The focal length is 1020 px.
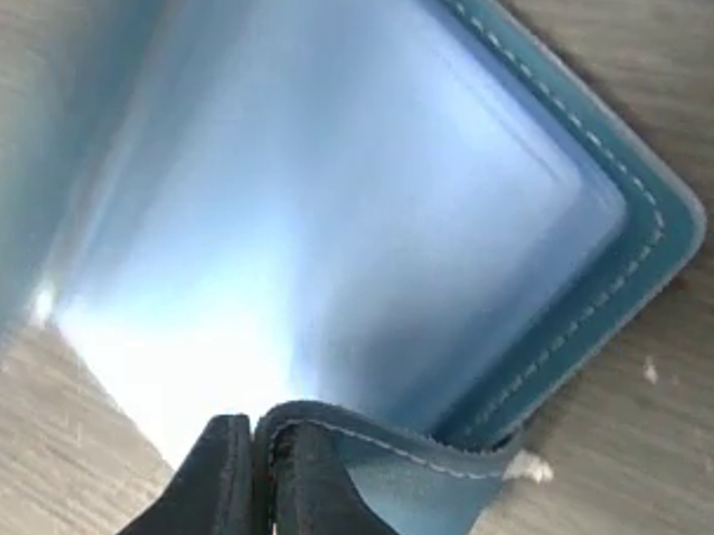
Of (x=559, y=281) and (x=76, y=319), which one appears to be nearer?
(x=559, y=281)

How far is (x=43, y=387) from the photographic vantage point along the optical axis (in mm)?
222

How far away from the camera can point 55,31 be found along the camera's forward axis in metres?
0.184

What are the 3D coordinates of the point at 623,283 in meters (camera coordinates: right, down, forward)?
(0.033, 0.002, 0.130)

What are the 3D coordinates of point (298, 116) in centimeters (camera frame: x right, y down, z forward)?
(-0.9, -2.2, 15.2)

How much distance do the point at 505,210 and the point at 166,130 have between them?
0.211ft

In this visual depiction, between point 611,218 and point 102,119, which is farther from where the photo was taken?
point 102,119

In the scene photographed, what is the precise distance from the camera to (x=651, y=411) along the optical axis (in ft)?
0.450

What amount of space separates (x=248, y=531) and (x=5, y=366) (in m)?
0.146

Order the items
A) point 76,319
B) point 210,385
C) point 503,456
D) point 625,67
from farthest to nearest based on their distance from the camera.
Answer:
point 76,319 > point 210,385 > point 503,456 > point 625,67

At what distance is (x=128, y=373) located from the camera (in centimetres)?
19.4

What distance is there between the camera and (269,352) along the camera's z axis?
168mm

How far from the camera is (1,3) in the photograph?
0.626 ft

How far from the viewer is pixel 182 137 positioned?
16.9cm

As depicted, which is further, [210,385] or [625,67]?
[210,385]

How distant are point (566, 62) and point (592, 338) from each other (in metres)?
0.035

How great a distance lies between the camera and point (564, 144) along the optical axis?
5.09 inches

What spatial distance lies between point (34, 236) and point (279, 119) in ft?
0.253

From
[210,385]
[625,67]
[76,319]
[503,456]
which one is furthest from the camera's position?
[76,319]

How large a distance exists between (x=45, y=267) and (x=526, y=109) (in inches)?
4.56

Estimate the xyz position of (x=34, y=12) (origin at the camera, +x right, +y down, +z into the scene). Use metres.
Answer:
(-0.060, -0.047, 0.186)

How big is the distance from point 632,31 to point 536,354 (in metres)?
0.043

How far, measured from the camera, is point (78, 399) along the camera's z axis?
0.215 m
